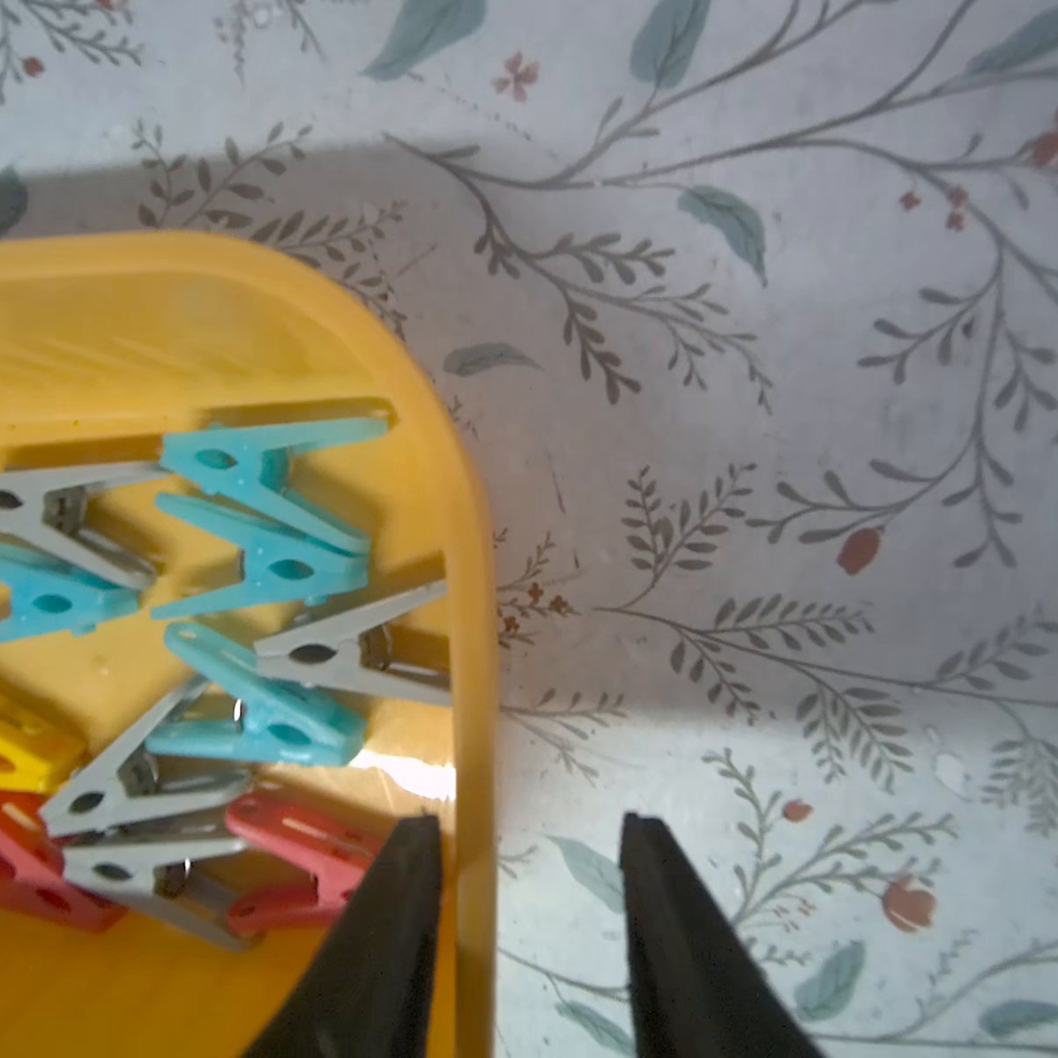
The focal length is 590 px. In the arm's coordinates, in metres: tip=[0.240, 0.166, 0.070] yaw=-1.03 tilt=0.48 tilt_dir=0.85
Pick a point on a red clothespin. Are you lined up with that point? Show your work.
Red clothespin: pixel (303, 844)
Going straight down, the gripper lands at: (531, 855)
Offset right in the picture ~ -0.065 m
Offset up in the picture ~ -0.026 m
Picture right, in the arm's axes = (cos(yaw), sin(yaw)) = (cos(-1.03), sin(-1.03)) = (0.515, -0.857)
Picture up, in the arm's axes = (-sin(yaw), cos(yaw)) = (0.857, 0.515)
Move = offset right * picture right + offset up * picture up = -0.065 * (0.515, -0.857) + (-0.026) * (0.857, 0.515) = (-0.056, 0.042) m
Target = tip + move = (0.240, 0.166) + (-0.056, 0.042) = (0.184, 0.208) m
Length of the move = sqrt((-0.056)**2 + 0.042**2) = 0.070 m
Lined up (within 0.02 m)? 0.070 >= 0.02, so no
